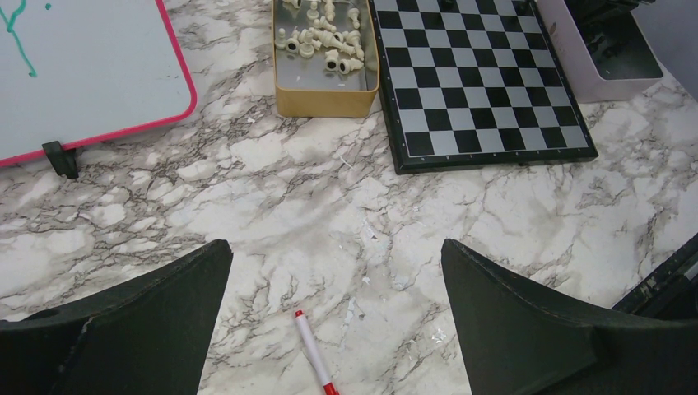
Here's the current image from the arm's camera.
Sideways adjustment for the board located at [481, 109]?
=> 18 cm right
Sideways adjustment for the red-and-white pen?
=> 4 cm left
Does the TCP fall short of the board located at [481, 109] after 20 cm along its heading? Return a boolean.
=> true
